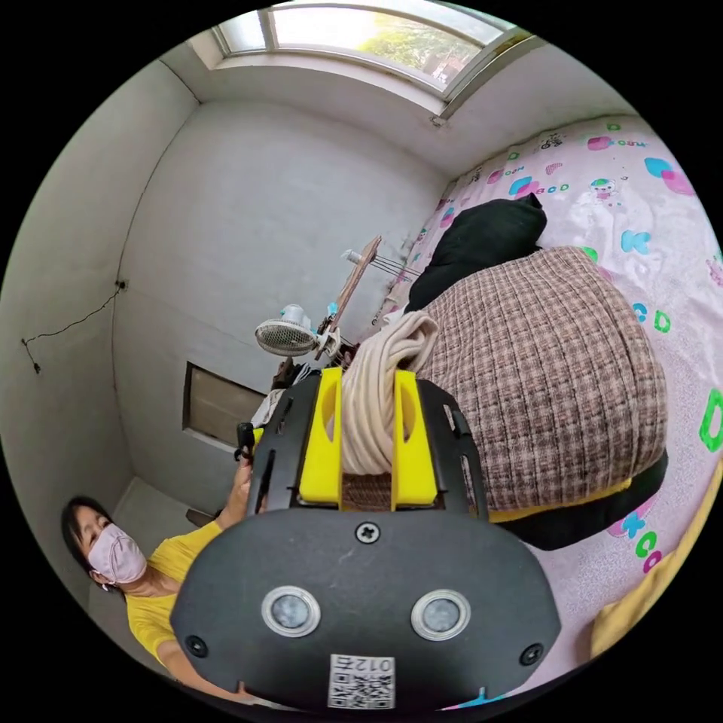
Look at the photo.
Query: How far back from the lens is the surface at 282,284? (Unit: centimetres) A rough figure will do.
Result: 167 centimetres.
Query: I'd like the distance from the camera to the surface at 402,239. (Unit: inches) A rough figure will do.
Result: 68 inches.
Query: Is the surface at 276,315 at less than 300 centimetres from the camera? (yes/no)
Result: Yes.
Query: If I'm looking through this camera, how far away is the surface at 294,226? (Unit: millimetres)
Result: 1480 millimetres.
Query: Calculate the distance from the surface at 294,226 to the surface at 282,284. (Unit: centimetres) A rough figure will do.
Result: 51 centimetres.
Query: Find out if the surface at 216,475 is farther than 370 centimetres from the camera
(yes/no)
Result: No.
